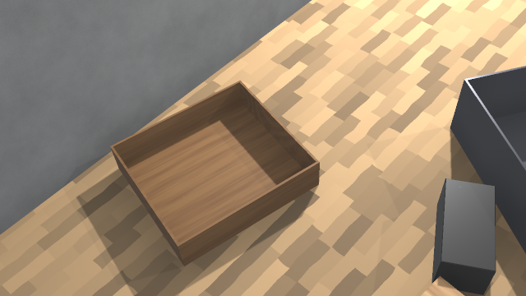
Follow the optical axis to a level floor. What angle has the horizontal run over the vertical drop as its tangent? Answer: 39 deg.
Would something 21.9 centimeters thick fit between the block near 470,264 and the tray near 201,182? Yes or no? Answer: No.
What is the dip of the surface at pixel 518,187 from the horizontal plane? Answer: 90 deg.
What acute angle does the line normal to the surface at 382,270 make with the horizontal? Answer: 90 deg.
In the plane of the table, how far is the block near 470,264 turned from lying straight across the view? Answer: 76 deg.
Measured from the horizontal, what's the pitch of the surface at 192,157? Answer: 0 deg.
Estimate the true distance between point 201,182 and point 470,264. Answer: 25.1 centimeters.
